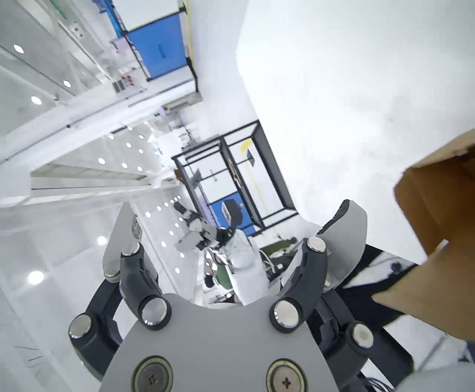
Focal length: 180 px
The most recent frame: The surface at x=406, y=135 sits 7.9 in from the camera.
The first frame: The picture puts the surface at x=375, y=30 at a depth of 7.1 in.
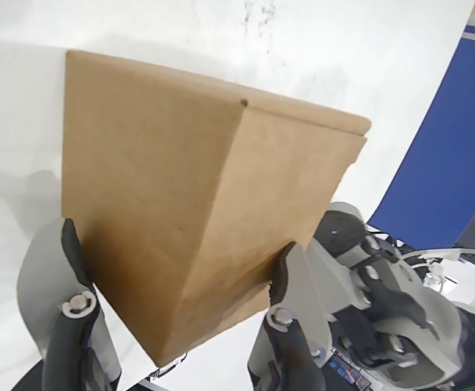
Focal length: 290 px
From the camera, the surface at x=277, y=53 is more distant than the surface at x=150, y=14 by 2.7 in.
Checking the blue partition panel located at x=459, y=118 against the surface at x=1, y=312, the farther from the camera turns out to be the blue partition panel located at x=459, y=118.
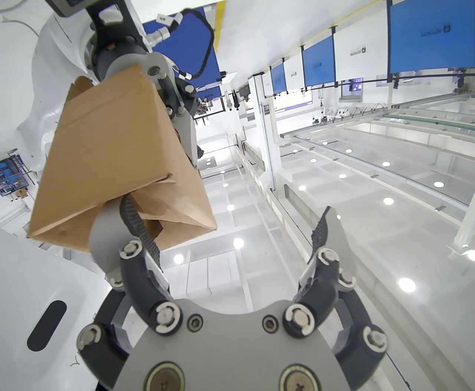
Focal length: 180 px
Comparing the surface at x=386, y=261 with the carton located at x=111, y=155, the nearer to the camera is the carton located at x=111, y=155.
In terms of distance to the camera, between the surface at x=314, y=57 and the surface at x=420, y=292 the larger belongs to the surface at x=314, y=57.
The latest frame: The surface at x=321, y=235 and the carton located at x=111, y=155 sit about 4.7 in from each other.
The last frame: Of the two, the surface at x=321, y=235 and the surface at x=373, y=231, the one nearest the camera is the surface at x=321, y=235.
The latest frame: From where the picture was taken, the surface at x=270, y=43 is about 130.3 in away.
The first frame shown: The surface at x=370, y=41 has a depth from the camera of 7.6 in.
